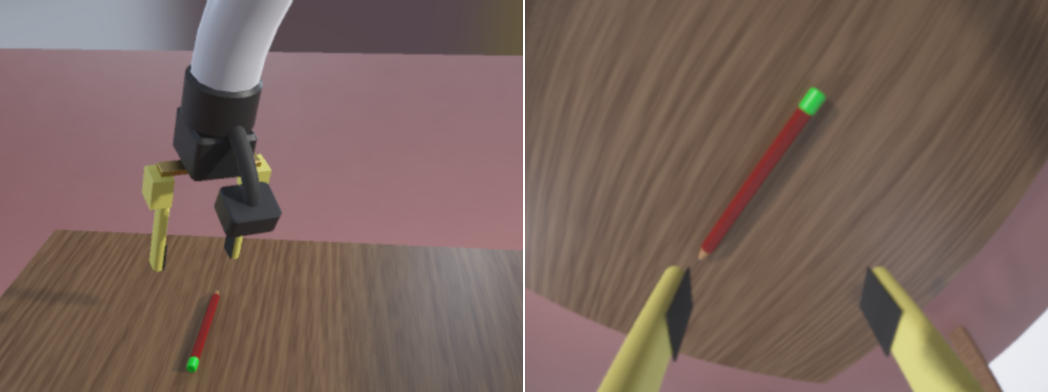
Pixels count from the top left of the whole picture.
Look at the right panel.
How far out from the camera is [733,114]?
15.1 cm

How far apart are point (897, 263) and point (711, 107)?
0.616ft

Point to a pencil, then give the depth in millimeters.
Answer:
(763,170), 161 millimeters

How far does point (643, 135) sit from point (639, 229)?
64mm

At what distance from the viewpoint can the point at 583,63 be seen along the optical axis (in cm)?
11.9

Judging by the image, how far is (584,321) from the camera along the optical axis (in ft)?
4.226

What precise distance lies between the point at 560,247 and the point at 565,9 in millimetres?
163

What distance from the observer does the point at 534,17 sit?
3.84 inches

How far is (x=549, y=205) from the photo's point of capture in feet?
0.500

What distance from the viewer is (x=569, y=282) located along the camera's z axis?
0.607 feet

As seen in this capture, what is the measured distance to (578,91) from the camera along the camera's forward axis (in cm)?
12.6

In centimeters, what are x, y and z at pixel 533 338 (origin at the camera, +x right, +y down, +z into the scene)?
(-173.1, 100.6, 132.2)

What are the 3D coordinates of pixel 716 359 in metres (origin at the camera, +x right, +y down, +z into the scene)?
(-0.067, 0.166, 0.259)

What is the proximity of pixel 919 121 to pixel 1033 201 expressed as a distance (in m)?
2.012

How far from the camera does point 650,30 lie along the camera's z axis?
0.397 ft
